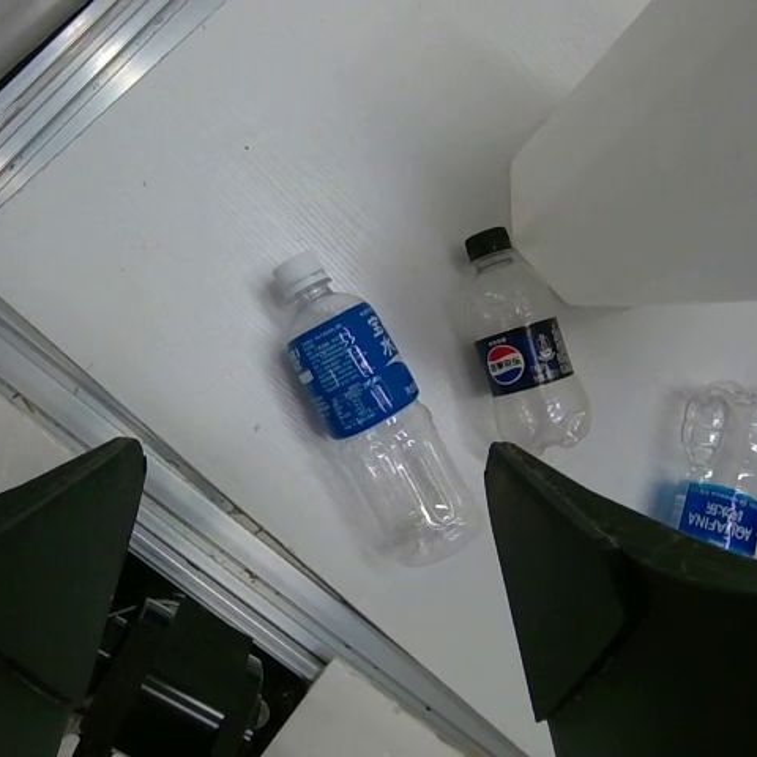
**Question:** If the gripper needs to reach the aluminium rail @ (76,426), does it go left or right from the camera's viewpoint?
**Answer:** left

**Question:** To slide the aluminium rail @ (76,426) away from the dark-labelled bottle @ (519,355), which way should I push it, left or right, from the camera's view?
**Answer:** left

